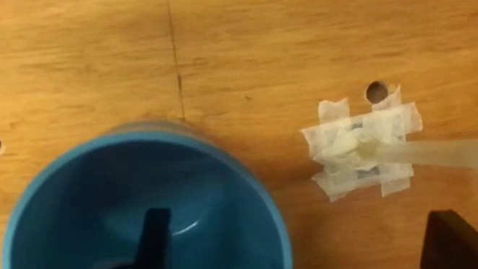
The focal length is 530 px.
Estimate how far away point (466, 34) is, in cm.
21.2
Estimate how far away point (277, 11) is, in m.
0.21
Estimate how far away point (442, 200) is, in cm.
23.1
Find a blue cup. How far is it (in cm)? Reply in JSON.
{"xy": [150, 167], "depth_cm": 21.5}
